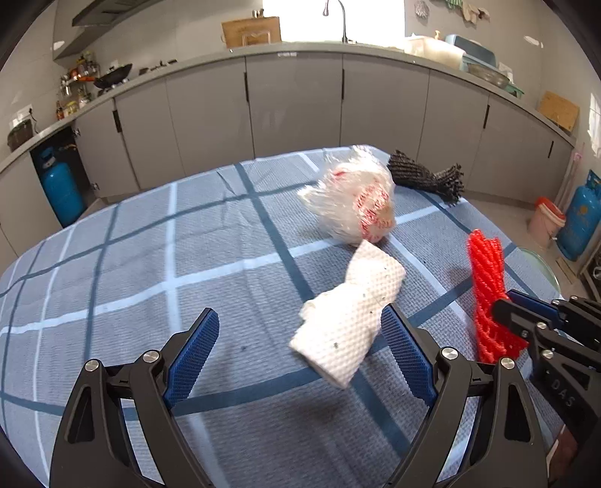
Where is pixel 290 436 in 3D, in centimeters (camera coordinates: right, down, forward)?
(-0.4, 10.7, 9.8)

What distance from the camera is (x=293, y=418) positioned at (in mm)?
107

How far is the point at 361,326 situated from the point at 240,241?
135mm

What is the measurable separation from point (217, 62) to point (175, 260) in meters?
1.032

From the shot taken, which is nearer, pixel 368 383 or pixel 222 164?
pixel 368 383

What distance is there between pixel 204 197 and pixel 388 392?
0.279 meters

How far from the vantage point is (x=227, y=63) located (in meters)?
0.757

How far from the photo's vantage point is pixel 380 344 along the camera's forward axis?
0.464ft

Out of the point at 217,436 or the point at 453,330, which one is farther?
the point at 453,330

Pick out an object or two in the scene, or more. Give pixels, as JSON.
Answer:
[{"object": "black foam net", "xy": [425, 175]}, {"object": "white foam net sleeve", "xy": [349, 319]}, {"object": "pink bucket", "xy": [545, 222]}]

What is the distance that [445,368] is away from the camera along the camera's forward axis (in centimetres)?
6.2

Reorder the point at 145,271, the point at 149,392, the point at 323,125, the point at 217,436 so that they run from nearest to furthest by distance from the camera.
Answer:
the point at 149,392 < the point at 217,436 < the point at 145,271 < the point at 323,125

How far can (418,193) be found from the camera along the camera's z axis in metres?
0.277

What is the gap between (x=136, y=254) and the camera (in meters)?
0.205

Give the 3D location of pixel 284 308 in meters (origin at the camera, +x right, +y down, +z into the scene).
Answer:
(-0.010, 0.045, 0.165)

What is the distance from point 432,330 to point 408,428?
0.076 meters

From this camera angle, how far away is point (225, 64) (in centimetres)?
76.0

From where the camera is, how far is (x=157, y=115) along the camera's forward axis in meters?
0.902
